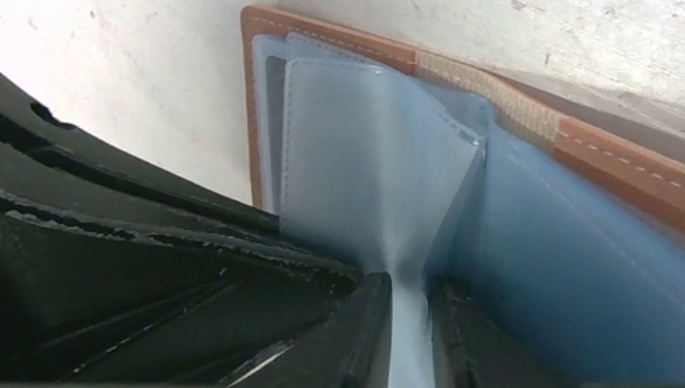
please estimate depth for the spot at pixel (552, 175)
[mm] Roughly 108 millimeters.
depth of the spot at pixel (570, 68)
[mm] That's 108 millimeters.
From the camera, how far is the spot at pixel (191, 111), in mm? The spot at pixel (191, 111) sits about 222 millimeters away.
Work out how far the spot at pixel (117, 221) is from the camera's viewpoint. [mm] Looks like 120 millimeters.
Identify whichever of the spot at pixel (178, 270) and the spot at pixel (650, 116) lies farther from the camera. The spot at pixel (178, 270).
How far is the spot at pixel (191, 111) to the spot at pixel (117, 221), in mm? It's about 107 millimeters.
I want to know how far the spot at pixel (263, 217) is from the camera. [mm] About 151 millimeters.
